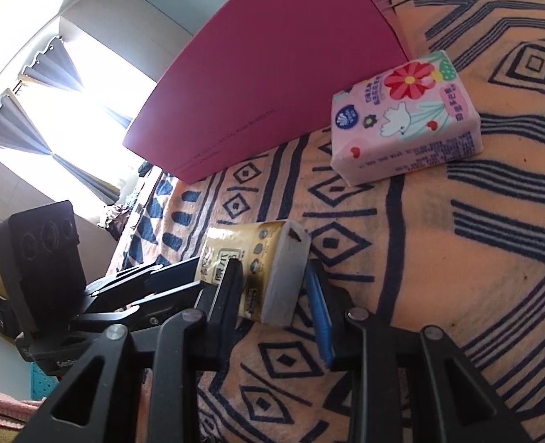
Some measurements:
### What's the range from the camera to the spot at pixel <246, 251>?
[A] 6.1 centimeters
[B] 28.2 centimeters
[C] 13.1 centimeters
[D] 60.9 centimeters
[C] 13.1 centimeters

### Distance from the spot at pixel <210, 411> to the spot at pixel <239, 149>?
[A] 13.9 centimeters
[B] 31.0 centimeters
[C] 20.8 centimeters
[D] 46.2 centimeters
[C] 20.8 centimeters

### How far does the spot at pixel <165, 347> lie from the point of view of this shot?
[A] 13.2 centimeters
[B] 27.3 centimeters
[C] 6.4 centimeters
[C] 6.4 centimeters

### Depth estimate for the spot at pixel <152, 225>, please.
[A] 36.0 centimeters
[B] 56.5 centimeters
[A] 36.0 centimeters

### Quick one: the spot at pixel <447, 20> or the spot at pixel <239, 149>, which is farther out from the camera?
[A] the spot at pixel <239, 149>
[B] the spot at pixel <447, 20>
[A] the spot at pixel <239, 149>

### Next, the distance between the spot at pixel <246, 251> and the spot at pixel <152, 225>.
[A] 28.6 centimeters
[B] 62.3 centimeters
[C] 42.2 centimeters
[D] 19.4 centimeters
[A] 28.6 centimeters

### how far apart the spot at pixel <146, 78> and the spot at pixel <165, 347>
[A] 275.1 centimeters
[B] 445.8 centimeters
[A] 275.1 centimeters

